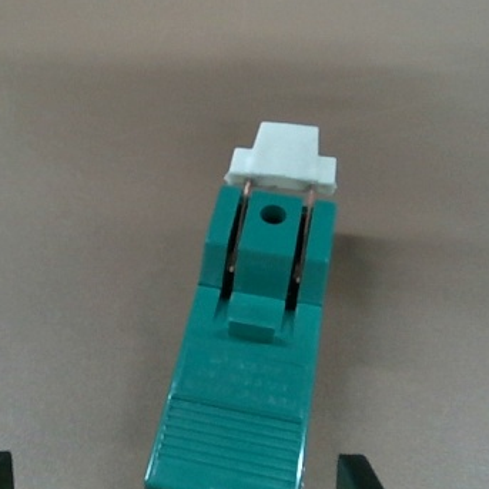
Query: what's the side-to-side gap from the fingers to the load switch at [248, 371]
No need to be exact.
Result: 22 millimeters to the right
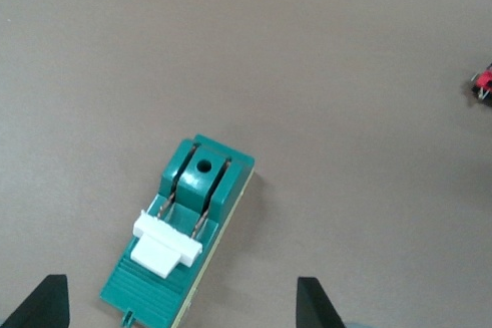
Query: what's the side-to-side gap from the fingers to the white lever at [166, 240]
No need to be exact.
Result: 11 millimeters to the left
